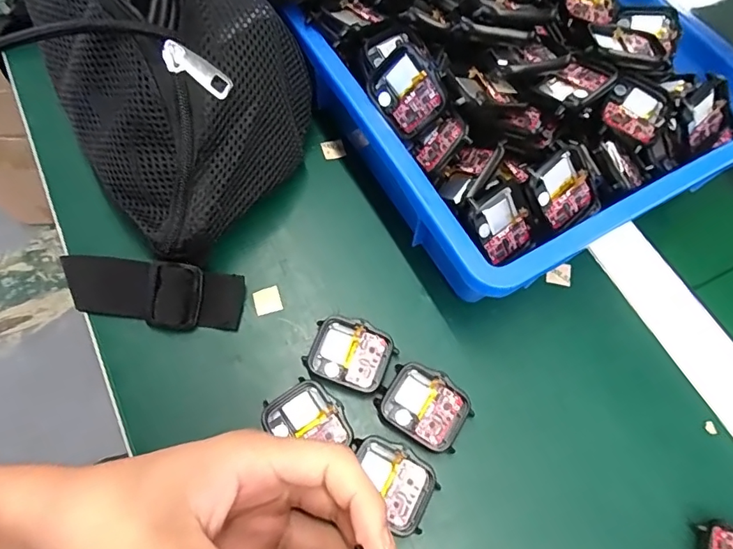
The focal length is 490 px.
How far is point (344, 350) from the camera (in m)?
0.274
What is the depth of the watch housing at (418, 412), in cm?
26.7
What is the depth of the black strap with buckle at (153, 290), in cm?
28.1
